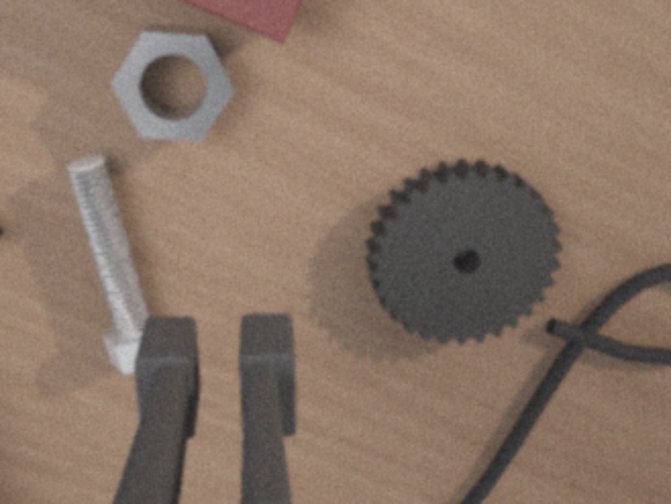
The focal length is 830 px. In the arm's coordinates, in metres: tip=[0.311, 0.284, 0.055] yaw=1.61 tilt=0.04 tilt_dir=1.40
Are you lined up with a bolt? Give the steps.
Bolt: at (111, 260)
Where the gripper would land: (222, 201)
Gap right in the image ≈ -0.029 m
Gap up in the image ≈ -0.011 m
Image right, in the arm's axes = (cos(yaw), sin(yaw)) = (cos(1.61), sin(1.61)) = (-0.039, 0.999)
Image up, in the arm's axes = (-sin(yaw), cos(yaw)) = (-0.999, -0.039)
Move = gap right × image right + gap up × image up = -0.029 × (-0.039, 0.999) + (-0.011) × (-0.999, -0.039) = (0.012, -0.029) m
Target = tip + move = (0.311, 0.284) + (0.012, -0.029) = (0.323, 0.255) m
Length of the move = √(0.012² + (-0.029)²) = 0.031 m
Lined up (within 0.02 m)? 0.031 ≥ 0.02, so no
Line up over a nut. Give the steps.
Nut: at (164, 115)
Where the gripper would land: (222, 201)
Gap right in the image ≈ -0.013 m
Gap up in the image ≈ 0.028 m
Image right, in the arm's axes = (cos(yaw), sin(yaw)) = (cos(1.61), sin(1.61)) = (-0.039, 0.999)
Image up, in the arm's axes = (-sin(yaw), cos(yaw)) = (-0.999, -0.039)
Move = gap right × image right + gap up × image up = -0.013 × (-0.039, 0.999) + 0.028 × (-0.999, -0.039) = (-0.027, -0.014) m
Target = tip + move = (0.311, 0.284) + (-0.027, -0.014) = (0.284, 0.270) m
Length of the move = √((-0.027)² + (-0.014)²) = 0.030 m
Already lined up (within 0.02 m)? 0.030 ≥ 0.02, so no
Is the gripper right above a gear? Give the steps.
Gear: at (451, 225)
Where the gripper would land: (222, 201)
Gap right in the image ≈ 0.060 m
Gap up in the image ≈ -0.006 m
Image right, in the arm's axes = (cos(yaw), sin(yaw)) = (cos(1.61), sin(1.61)) = (-0.039, 0.999)
Image up, in the arm's axes = (-sin(yaw), cos(yaw)) = (-0.999, -0.039)
Move = gap right × image right + gap up × image up = 0.060 × (-0.039, 0.999) + (-0.006) × (-0.999, -0.039) = (0.004, 0.060) m
Target = tip + move = (0.311, 0.284) + (0.004, 0.060) = (0.315, 0.344) m
Length of the move = √(0.004² + 0.060²) = 0.060 m
Lined up (within 0.02 m)? 0.060 ≥ 0.02, so no
